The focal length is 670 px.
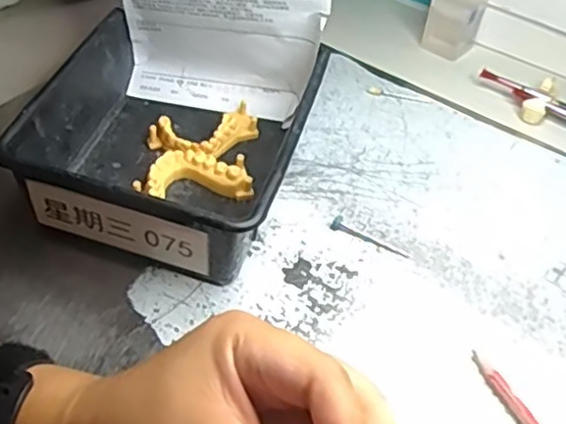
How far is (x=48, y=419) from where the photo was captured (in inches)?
10.30

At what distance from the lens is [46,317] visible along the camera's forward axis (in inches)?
14.61

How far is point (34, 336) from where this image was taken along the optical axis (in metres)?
0.36

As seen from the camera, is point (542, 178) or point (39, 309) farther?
point (542, 178)

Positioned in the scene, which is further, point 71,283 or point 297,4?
point 297,4

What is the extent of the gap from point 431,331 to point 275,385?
0.16 metres

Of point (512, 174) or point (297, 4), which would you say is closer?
point (297, 4)

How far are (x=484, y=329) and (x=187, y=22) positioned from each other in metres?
0.27

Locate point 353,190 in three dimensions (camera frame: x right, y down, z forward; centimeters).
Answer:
(4.6, -1.5, 46.3)

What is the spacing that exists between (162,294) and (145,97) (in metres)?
0.18

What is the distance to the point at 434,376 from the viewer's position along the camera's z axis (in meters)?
0.37

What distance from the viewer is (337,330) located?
0.39 metres

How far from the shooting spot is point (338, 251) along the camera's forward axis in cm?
42.6

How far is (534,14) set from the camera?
555 millimetres

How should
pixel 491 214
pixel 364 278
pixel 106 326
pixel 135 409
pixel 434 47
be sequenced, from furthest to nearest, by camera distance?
1. pixel 434 47
2. pixel 491 214
3. pixel 364 278
4. pixel 106 326
5. pixel 135 409

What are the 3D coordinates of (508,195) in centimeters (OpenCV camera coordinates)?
(14.6, -1.3, 47.2)

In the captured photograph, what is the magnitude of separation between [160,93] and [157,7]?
0.07 metres

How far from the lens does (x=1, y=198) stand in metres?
0.42

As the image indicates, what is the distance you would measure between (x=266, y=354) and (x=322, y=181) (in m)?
0.23

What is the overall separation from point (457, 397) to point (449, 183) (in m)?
0.16

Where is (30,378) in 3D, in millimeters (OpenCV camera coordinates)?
(-105, 69, 276)

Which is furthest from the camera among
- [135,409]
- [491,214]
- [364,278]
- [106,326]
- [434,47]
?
[434,47]

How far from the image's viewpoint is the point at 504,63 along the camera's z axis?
58.5cm
